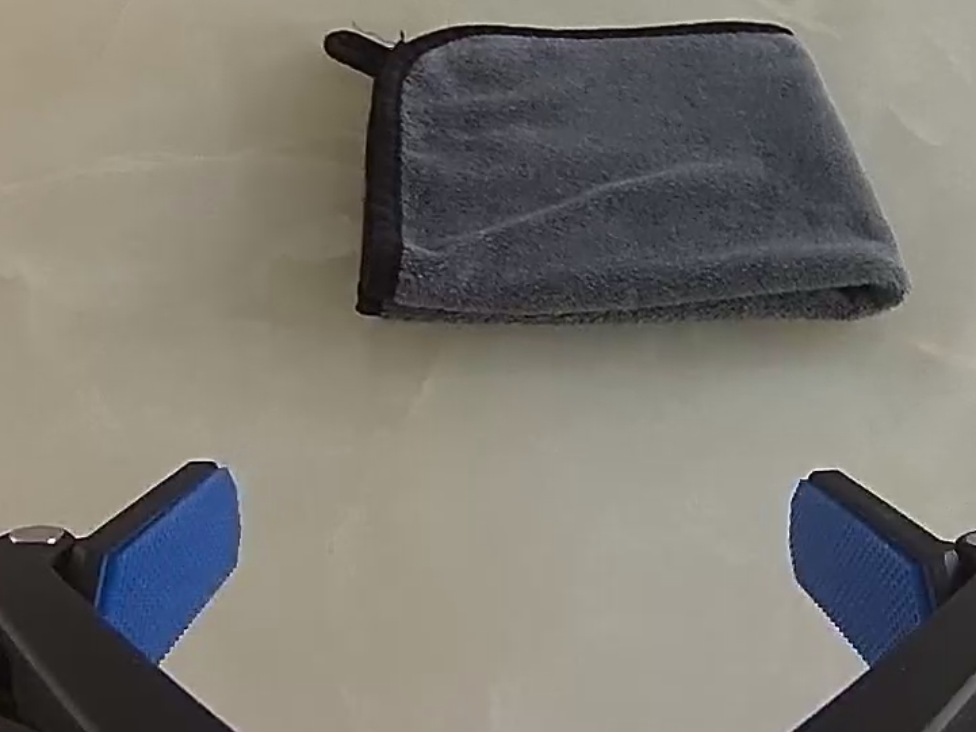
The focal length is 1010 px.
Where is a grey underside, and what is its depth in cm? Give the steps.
Location: (580, 177)
Edge pixels: (401, 177), (863, 174)
Span in the image = √((863 - 401)² + (177 - 174)²) = 462 px
Physical span ≈ 16.9 cm
Depth = focal length · physical span / span in the image = 1010 · 16.9 / 462 = 36.9 cm
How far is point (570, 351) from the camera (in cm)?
32.8
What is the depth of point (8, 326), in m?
0.317
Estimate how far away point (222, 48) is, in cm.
43.4
